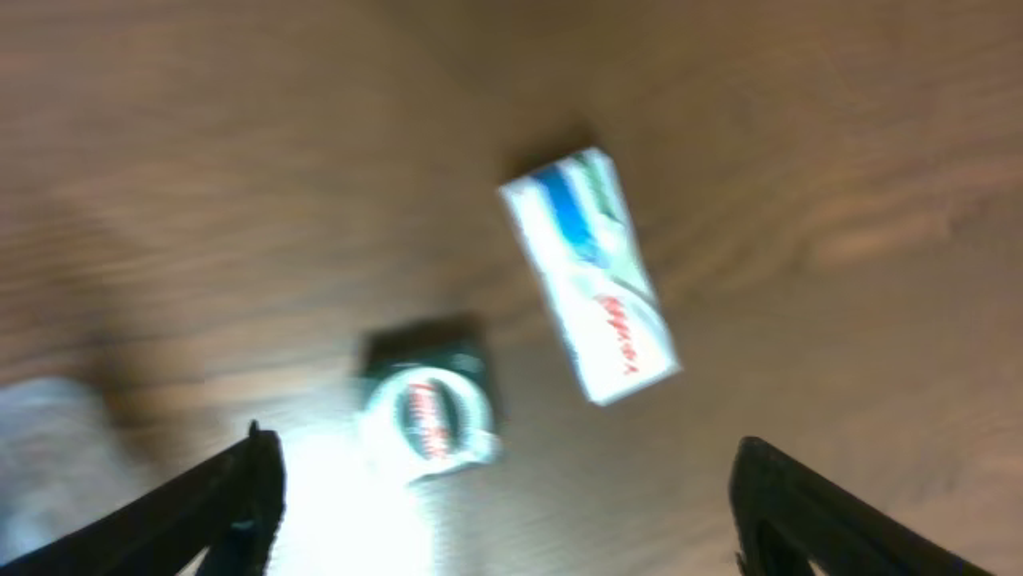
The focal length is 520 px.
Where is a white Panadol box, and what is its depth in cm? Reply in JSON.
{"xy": [566, 205], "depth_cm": 24.7}
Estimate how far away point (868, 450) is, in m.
0.34
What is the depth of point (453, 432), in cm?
26.0
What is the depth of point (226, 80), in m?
0.24
